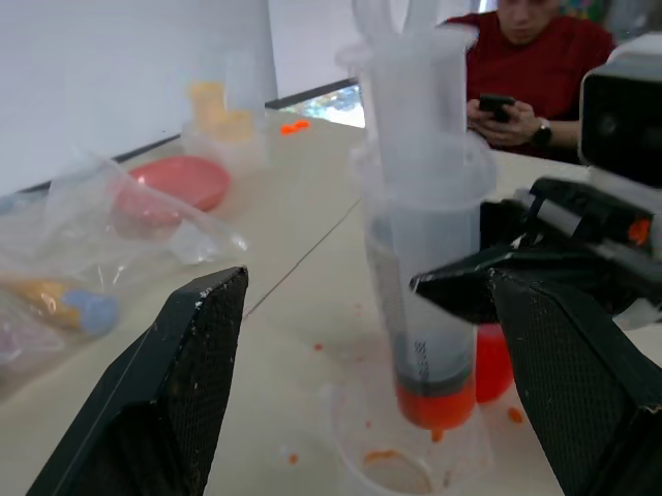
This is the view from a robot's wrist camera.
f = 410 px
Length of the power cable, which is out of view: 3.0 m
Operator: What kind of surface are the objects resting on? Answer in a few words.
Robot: A pale tabletop
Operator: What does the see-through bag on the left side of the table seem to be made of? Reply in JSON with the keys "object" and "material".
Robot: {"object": "see-through bag", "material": "plastic"}
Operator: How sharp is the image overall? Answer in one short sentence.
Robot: The image is rather soft, with blur in many places.
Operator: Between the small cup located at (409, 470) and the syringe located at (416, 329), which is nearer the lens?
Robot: the syringe
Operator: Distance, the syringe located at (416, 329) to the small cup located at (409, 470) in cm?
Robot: 15.5 centimeters
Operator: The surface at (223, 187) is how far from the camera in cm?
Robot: 51.2 centimeters
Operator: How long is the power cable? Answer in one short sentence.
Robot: The power cable is 3.0 m long.
